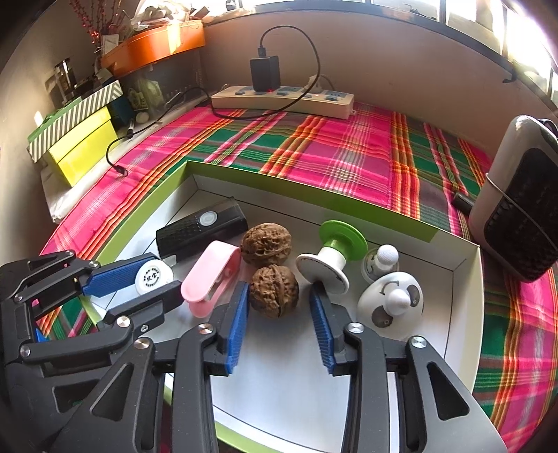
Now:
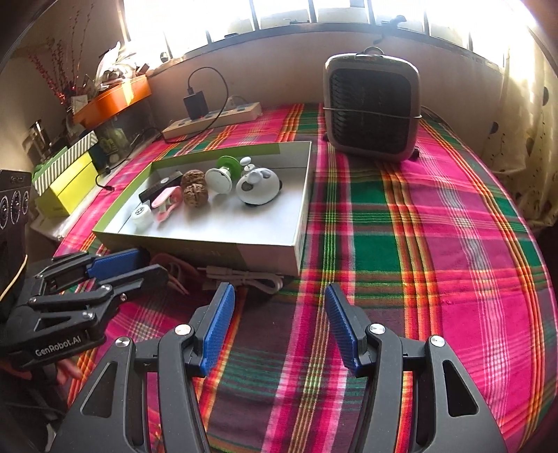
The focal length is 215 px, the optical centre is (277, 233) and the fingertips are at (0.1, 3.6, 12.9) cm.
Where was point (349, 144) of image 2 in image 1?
[495, 246]
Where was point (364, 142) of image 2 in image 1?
[511, 252]
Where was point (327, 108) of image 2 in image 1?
[500, 190]
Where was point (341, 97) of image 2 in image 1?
[525, 190]
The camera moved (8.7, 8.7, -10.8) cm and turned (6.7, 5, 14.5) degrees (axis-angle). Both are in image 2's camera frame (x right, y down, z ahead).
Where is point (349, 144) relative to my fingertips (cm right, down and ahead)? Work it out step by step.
Same point in image 1: (495, 246)
Lens distortion: too large to triangulate
Depth by eye ~ 23.4 cm
Right of the camera ~ 8.8 cm
Down from the camera ~ -10.7 cm
Offset = (right, down, depth) - fingertips = (8.8, -10.7, 23.4) - (0.1, 3.6, 12.9) = (8.7, -14.3, 10.5) cm
Between the fingers? no
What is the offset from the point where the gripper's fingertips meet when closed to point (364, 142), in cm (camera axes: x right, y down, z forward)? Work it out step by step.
Same point in image 1: (511, 252)
Lens distortion: too large to triangulate
Depth by eye ~ 22.1 cm
Right of the camera ~ 10.2 cm
Down from the camera ~ -10.6 cm
Offset = (right, down, depth) - fingertips = (10.2, -10.6, 22.1) - (0.1, 3.6, 12.9) = (10.1, -14.2, 9.2) cm
Between the fingers? no
